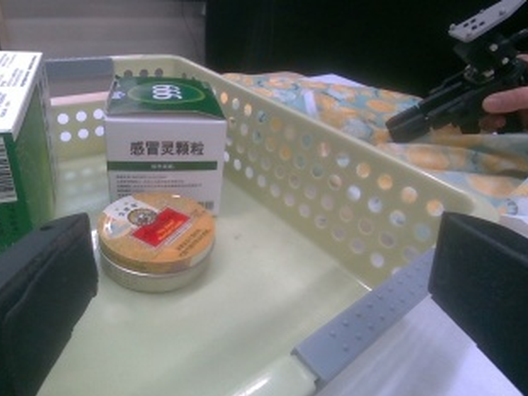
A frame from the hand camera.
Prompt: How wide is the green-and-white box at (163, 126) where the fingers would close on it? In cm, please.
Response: About 7.5 cm

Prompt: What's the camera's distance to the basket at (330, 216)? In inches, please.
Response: About 9.6 in

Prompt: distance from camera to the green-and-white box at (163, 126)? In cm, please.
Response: About 22.6 cm

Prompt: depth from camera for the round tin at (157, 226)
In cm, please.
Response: About 22.0 cm

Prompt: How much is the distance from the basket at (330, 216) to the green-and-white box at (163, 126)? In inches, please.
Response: About 4.8 in

